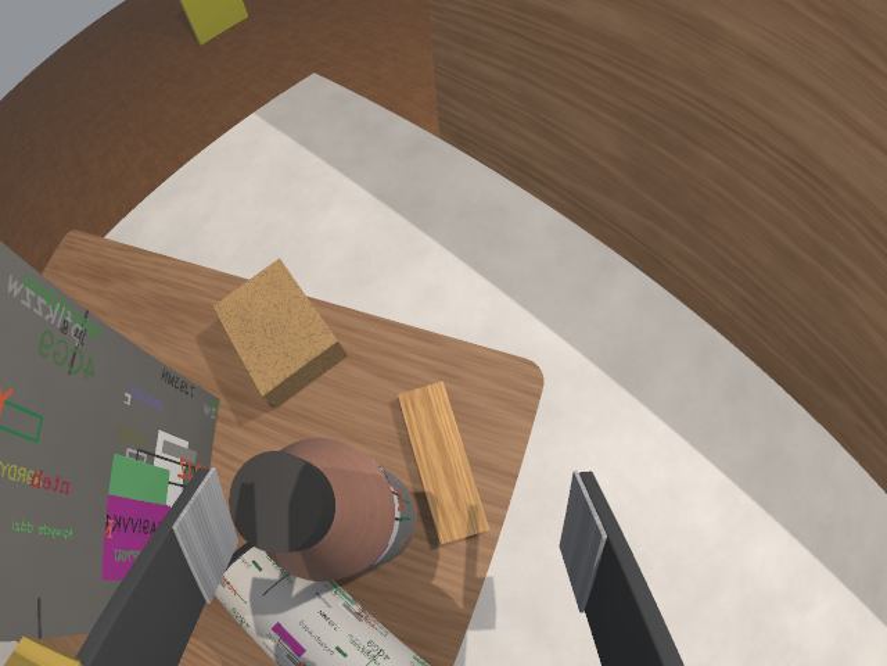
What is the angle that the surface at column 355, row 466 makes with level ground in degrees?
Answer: around 61°
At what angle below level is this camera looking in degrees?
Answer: around 66°
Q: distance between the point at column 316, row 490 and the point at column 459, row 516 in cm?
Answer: around 12.9 centimetres
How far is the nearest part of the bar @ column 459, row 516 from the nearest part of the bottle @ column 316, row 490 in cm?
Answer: around 0.7 centimetres
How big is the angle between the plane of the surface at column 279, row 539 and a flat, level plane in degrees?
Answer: around 0°
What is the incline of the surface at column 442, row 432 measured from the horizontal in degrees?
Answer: around 0°
